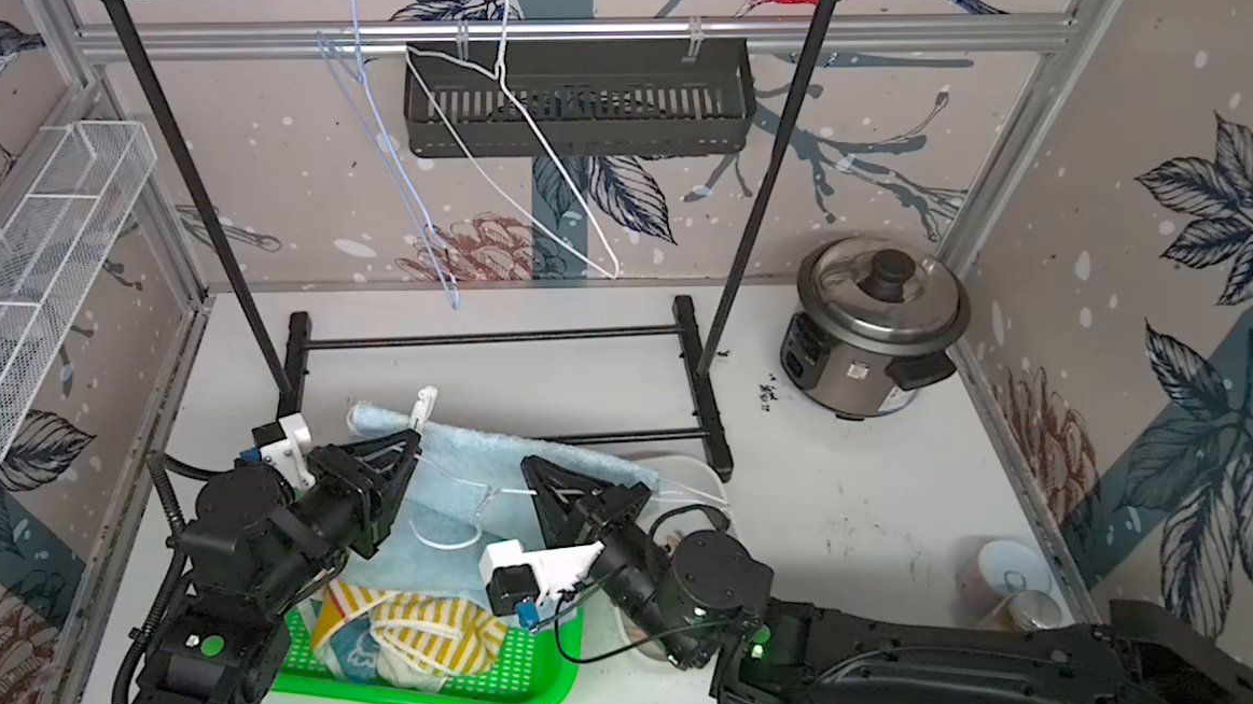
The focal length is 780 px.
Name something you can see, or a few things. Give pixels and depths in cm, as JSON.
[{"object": "yellow striped towel", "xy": [437, 637], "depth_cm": 82.1}, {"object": "silver rice cooker", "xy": [879, 318], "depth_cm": 94.8}]
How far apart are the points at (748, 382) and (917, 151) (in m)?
0.399
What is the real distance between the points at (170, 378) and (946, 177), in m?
1.186
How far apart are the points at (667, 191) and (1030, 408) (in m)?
0.577
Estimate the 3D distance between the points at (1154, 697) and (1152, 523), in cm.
45.8
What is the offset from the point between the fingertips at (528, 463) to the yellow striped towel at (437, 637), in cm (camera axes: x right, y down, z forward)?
-9.5, 20.2, 13.4
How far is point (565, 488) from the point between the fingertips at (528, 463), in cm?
3.8
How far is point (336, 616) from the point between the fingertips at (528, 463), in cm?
29.5
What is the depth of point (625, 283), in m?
1.281
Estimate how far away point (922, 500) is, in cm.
99.2
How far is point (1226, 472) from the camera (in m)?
0.742
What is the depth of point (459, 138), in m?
0.849
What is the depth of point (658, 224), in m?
1.216
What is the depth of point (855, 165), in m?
1.135
